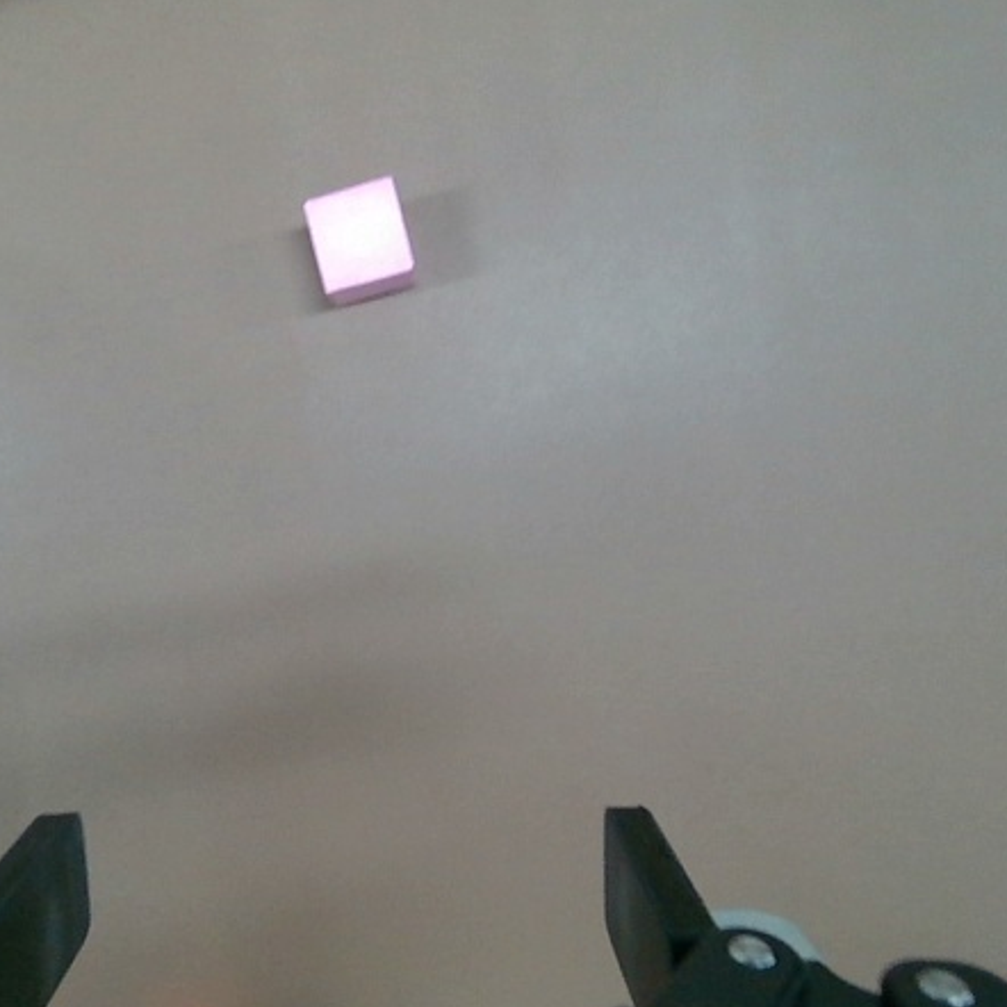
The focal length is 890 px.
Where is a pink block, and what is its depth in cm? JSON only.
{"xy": [358, 224], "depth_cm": 57.8}
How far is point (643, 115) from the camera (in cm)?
61.5
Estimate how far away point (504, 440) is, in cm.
64.0
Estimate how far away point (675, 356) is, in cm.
62.9
